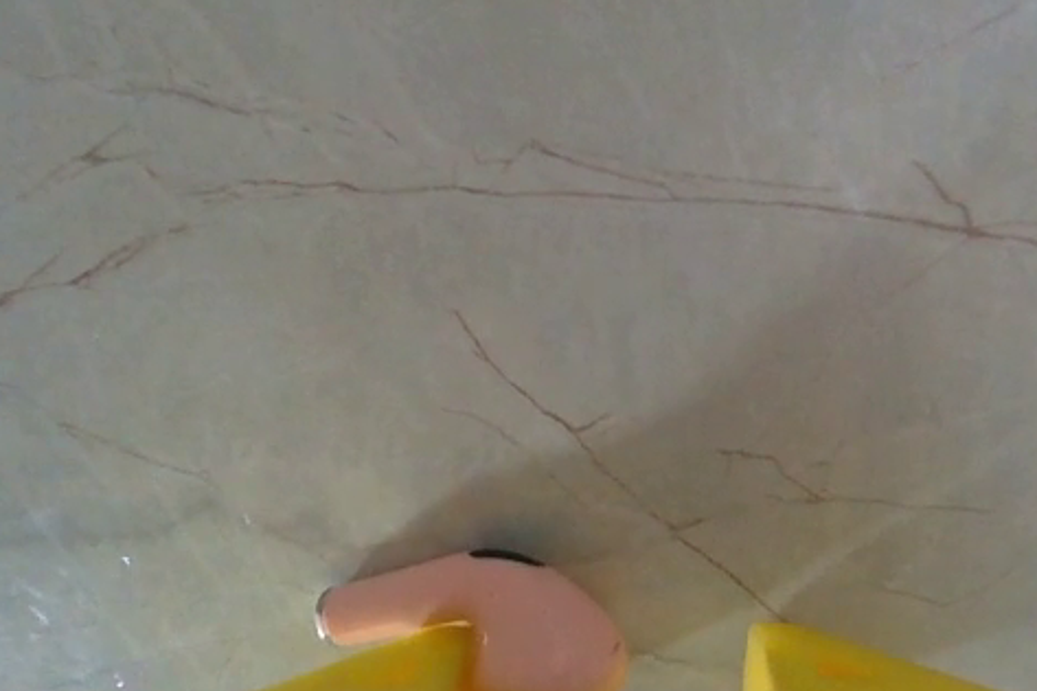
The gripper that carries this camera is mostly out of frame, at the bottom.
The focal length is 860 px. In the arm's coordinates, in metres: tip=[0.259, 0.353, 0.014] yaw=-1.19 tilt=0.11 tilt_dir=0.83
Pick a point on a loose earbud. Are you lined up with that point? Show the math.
Loose earbud: pixel (498, 648)
Going straight down, the gripper lands at: (610, 670)
Gap right in the picture ≈ -0.011 m
Gap up in the picture ≈ 0.009 m
Picture right, in the arm's axes = (cos(yaw), sin(yaw)) = (cos(-1.19), sin(-1.19)) = (0.372, -0.928)
Picture up, in the arm's axes = (-sin(yaw), cos(yaw)) = (0.928, 0.372)
Move = gap right · picture right + gap up · picture up = -0.011 · (0.372, -0.928) + 0.009 · (0.928, 0.372) = (0.004, 0.014) m
Target = tip + move = (0.259, 0.353) + (0.004, 0.014) = (0.263, 0.367) m
Distance to move = √(0.004² + 0.014²) = 0.015 m
Lined up (within 0.02 m)? 0.015 < 0.02, so yes
